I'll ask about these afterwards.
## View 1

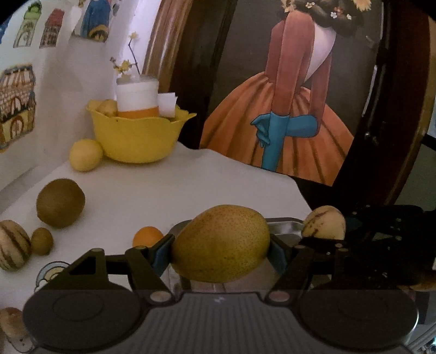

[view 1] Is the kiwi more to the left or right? left
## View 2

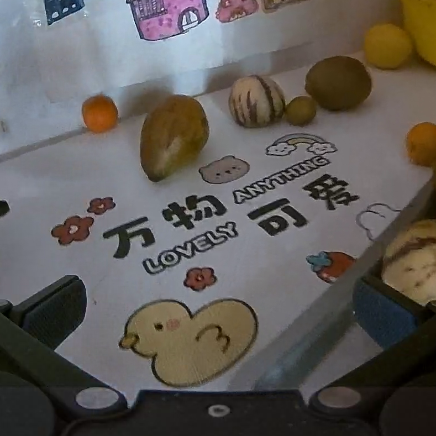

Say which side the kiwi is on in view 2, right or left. right
